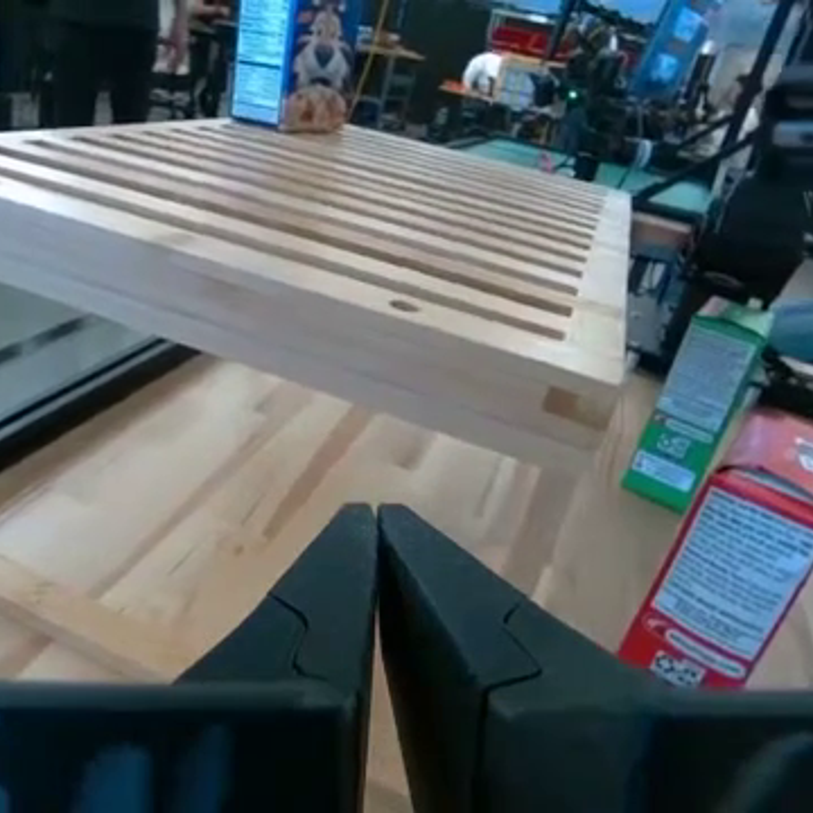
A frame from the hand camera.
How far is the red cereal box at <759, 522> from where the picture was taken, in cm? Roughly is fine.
24 centimeters
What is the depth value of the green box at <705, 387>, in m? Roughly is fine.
0.43 meters
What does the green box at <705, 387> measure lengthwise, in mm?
129 millimeters
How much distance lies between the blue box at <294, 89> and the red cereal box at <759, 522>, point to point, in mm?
334 millimeters
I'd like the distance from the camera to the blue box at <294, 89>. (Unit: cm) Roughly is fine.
43 centimeters
